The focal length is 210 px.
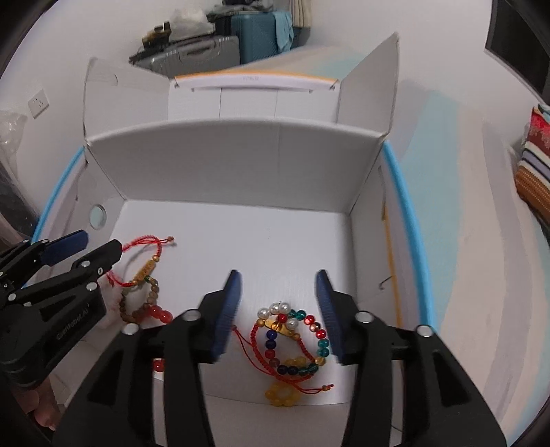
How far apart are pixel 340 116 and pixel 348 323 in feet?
1.144

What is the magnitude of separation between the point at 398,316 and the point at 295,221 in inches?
6.28

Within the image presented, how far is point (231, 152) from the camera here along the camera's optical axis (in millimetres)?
189

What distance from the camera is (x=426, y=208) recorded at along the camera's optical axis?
282mm

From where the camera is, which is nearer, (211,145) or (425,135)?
(211,145)

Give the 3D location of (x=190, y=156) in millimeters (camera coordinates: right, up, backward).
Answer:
(-91, 68, -193)

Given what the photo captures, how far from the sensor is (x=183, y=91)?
13.00 inches

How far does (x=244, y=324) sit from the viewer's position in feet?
0.612

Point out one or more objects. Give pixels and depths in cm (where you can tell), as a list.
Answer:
- box (241, 165): 20.2 cm
- bead bracelets (292, 340)

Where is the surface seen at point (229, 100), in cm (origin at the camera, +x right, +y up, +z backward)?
(-9.8, 23.4, -34.3)

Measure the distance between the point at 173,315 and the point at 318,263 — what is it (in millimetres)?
165

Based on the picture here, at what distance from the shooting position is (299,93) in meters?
0.338

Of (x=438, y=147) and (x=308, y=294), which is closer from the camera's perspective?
(x=308, y=294)

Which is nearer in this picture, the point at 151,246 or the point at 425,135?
the point at 151,246

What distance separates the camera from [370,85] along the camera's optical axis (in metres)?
0.191

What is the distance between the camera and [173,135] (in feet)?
0.558

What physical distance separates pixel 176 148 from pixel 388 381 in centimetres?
22.9

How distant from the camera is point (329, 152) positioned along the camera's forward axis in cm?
18.1
